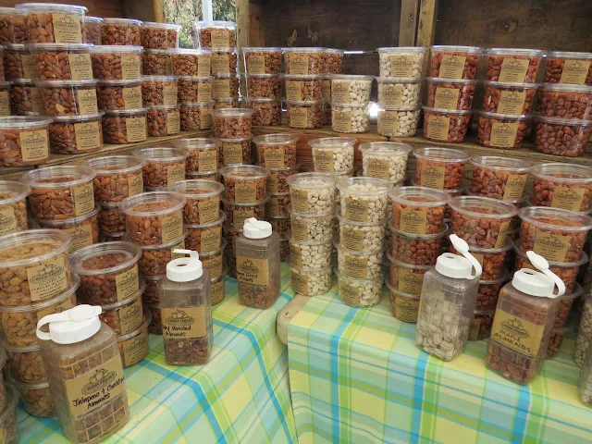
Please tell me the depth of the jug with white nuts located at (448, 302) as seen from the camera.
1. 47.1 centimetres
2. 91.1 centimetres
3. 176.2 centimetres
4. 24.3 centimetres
2.

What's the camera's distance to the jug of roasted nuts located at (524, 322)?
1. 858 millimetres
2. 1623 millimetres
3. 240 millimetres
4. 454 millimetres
1.

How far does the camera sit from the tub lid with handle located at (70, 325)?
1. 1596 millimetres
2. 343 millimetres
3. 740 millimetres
3.

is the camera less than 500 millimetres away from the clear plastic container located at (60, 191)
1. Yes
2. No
2.

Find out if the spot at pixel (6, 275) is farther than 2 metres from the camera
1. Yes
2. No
2.

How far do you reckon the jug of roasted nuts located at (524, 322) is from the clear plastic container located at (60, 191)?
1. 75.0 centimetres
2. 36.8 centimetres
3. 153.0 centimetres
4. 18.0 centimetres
1.

